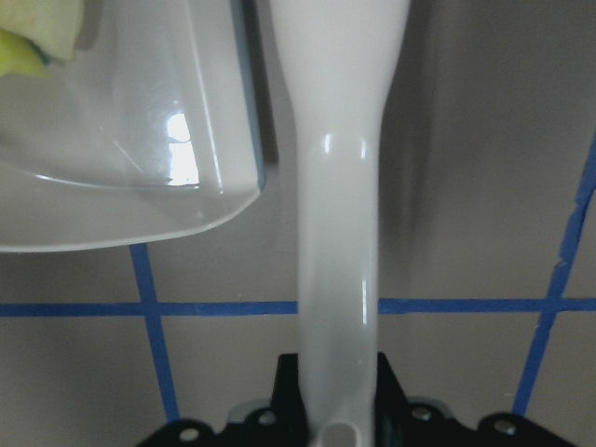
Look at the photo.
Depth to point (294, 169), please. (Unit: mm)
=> 217 millimeters.
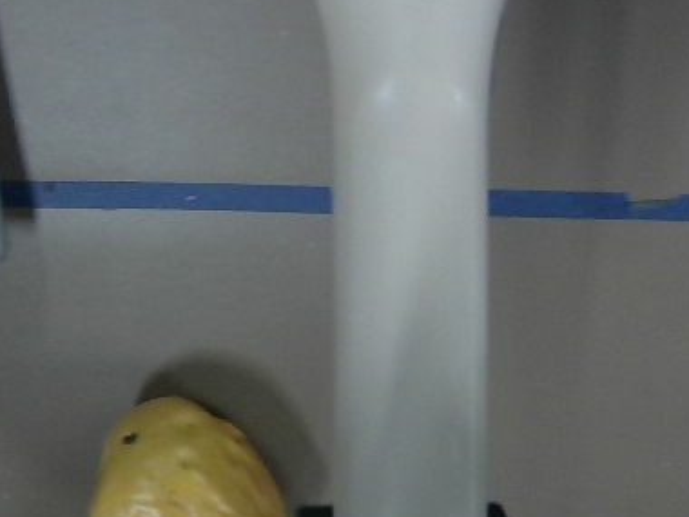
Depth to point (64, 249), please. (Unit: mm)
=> 291 millimeters.
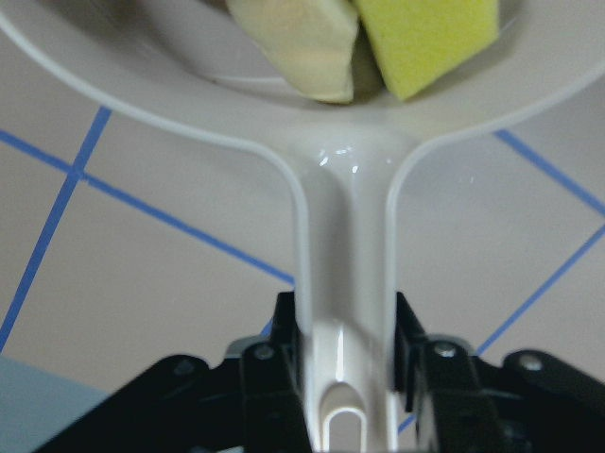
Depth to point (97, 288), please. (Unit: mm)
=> 417 millimeters.
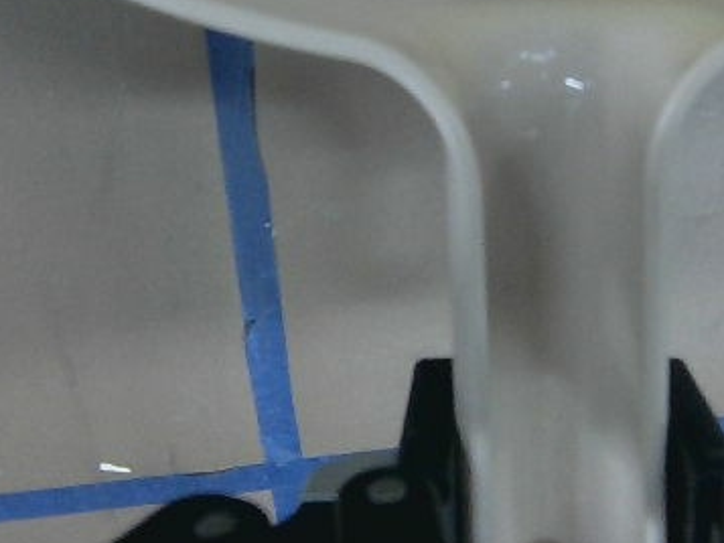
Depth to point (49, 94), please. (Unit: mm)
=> 212 millimeters.
